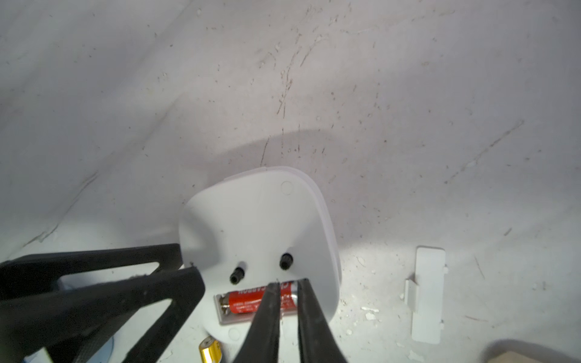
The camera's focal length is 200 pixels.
Of the bench @ <125, 94> and the battery @ <245, 298>, the one sitting further away is the bench.
Between the alarm @ <261, 226> and the surface at <364, 264>, the greater distance from the camera belongs to the surface at <364, 264>.
From the camera, the surface at <244, 150> is more distant than the surface at <301, 254> by 1.8 inches.
The surface at <301, 254> and the battery @ <245, 298> sit about 1.6 inches from each other.
Of the surface at <421, 96> and the surface at <62, 60>, the one in front from the camera's view is the surface at <421, 96>.
